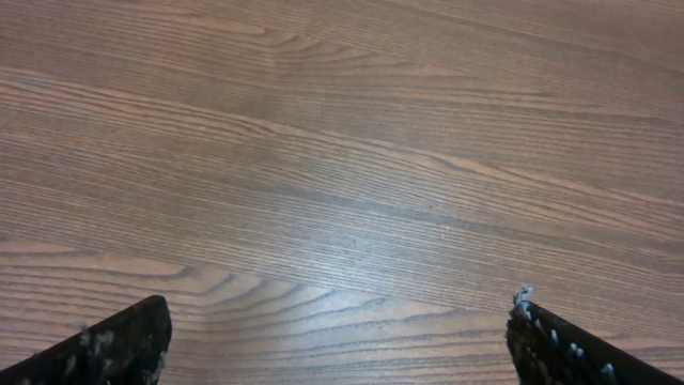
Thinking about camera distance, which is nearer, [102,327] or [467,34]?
[102,327]

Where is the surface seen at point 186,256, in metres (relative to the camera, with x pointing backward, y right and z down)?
(-0.311, -0.141, 0.057)

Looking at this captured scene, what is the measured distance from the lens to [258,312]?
30.5cm

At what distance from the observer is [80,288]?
0.289m

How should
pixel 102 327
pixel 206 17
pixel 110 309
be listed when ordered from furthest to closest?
1. pixel 206 17
2. pixel 110 309
3. pixel 102 327

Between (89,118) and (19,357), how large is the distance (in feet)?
0.703

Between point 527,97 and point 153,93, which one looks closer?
point 153,93

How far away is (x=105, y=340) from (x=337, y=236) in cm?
27.2

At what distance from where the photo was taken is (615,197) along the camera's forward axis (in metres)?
0.406

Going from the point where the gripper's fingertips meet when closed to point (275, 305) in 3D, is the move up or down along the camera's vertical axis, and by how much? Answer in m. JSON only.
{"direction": "down", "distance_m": 0.066}

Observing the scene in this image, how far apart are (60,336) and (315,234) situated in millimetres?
222

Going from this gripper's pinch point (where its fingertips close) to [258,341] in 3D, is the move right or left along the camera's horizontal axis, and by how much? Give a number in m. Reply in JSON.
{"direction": "left", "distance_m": 0.072}

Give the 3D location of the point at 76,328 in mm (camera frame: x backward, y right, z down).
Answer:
(-279, -216, 110)

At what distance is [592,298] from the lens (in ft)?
1.177

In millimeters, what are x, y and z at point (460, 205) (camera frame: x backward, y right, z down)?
(-371, 125, 14)

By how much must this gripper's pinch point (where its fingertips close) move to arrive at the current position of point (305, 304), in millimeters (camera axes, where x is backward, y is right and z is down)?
(-218, -33, 67)

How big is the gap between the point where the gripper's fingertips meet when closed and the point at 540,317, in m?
0.050

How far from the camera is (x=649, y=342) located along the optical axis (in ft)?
1.157

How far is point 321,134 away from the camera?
0.374 meters

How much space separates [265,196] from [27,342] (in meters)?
0.218

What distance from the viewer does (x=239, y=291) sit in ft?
1.011

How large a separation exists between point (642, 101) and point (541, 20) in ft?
0.575

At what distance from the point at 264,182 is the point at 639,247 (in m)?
0.422

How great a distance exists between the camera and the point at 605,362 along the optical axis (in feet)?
0.206

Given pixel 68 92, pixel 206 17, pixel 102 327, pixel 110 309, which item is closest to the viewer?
pixel 102 327

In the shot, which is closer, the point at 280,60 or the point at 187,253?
the point at 187,253

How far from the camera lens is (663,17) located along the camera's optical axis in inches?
21.09
